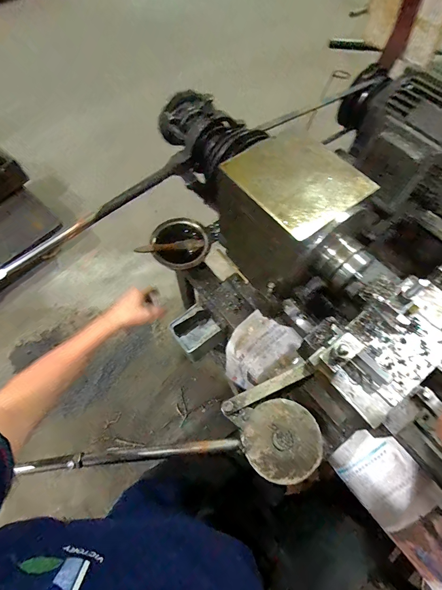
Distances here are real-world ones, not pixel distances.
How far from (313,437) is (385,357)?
0.478 ft

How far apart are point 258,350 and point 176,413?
795 millimetres

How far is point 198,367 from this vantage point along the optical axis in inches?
51.81

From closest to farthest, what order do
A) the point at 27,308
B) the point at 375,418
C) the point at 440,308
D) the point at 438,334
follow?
the point at 375,418
the point at 438,334
the point at 440,308
the point at 27,308

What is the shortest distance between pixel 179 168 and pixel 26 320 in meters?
1.263

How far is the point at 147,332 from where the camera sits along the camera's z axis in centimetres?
137.1

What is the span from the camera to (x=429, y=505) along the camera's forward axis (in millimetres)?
474

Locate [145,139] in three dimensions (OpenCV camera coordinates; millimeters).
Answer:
(-144, -299, 592)

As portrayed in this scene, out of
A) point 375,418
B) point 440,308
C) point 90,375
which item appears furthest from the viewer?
point 90,375

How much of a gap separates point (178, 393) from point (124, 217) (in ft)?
2.851

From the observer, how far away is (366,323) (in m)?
0.437

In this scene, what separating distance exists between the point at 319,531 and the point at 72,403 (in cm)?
105.6

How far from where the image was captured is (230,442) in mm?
411

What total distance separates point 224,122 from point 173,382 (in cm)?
103.3

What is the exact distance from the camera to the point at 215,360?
51.90 inches

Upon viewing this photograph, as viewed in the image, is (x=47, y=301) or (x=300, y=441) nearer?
(x=300, y=441)

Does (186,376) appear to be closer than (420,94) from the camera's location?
No

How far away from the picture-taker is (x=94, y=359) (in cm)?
131.9

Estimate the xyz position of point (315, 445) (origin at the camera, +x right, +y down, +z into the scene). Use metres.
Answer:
(0.120, 0.191, 0.393)

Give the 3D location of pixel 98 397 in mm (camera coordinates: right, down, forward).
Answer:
(-506, 423, 1269)

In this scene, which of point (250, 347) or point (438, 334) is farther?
point (250, 347)

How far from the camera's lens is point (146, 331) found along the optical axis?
1371 mm

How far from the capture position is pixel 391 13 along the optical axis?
0.684 meters
